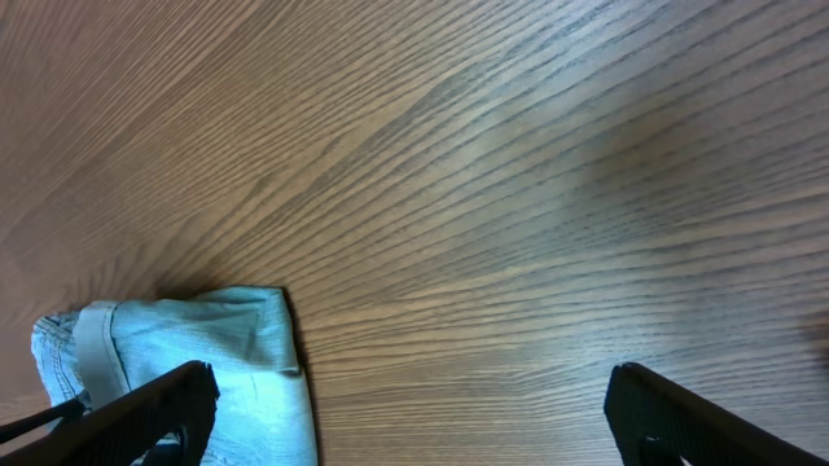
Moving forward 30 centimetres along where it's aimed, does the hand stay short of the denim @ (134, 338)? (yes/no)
no

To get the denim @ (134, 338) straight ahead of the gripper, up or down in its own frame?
down

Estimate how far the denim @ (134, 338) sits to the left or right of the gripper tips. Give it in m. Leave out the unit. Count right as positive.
-0.229

